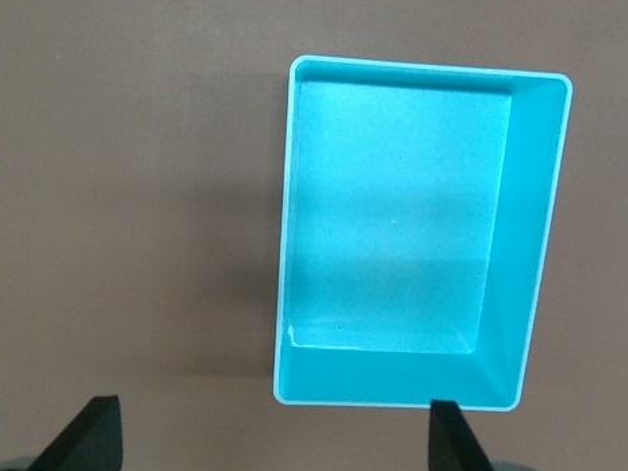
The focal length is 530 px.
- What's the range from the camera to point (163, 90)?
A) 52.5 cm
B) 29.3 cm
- A)
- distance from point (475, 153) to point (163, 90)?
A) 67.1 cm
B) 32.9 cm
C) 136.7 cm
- B)
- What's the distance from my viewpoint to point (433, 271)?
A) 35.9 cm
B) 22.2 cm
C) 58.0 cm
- C)
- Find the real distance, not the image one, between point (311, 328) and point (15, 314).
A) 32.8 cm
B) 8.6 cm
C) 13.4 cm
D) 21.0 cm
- A)
